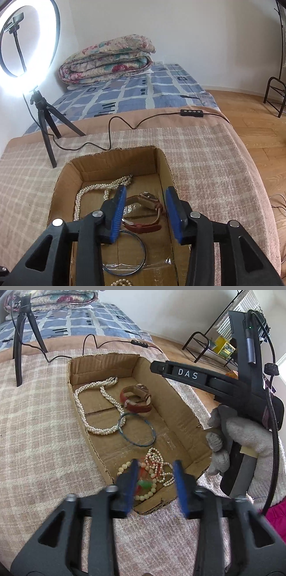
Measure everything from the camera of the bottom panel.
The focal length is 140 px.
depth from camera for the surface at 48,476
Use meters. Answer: 0.149 metres
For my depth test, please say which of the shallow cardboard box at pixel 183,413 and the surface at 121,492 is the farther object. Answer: the shallow cardboard box at pixel 183,413
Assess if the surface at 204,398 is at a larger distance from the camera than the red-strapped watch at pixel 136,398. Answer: yes
